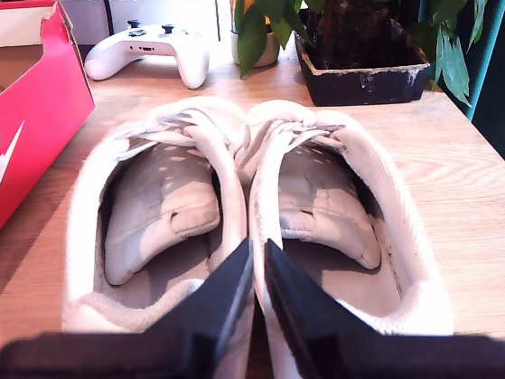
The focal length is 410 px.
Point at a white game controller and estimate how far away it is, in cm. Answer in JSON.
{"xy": [132, 44], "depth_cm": 48.9}
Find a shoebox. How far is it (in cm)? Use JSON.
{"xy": [25, 100], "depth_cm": 28.9}
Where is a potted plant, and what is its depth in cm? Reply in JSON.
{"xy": [359, 58], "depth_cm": 47.2}
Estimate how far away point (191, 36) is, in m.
0.48
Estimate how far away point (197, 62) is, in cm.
46.7
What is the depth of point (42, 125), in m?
0.31
